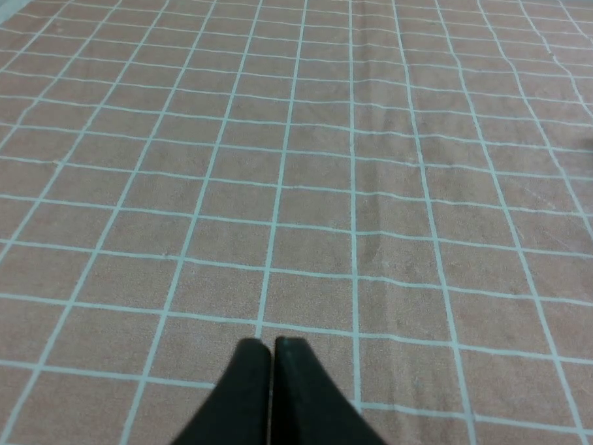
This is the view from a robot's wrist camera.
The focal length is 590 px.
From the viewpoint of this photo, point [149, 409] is 24.6 cm away.
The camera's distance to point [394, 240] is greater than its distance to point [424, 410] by 8.8 cm.
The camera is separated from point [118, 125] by 42.0 cm.
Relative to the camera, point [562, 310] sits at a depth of 31.4 cm.
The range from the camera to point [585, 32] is 64.1 cm.
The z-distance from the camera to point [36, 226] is 32.8 cm.
